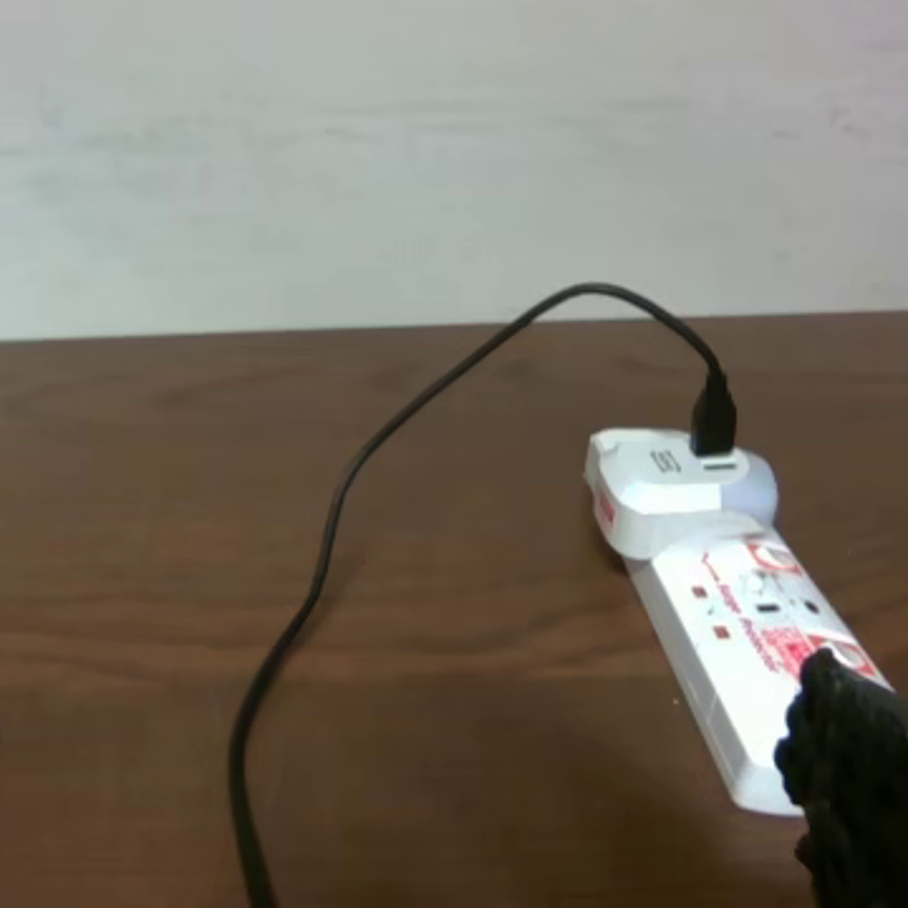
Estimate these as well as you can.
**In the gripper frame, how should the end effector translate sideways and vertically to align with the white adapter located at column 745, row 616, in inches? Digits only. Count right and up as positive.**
(5.6, -4.4)

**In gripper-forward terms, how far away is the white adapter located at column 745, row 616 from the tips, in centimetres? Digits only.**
18.1

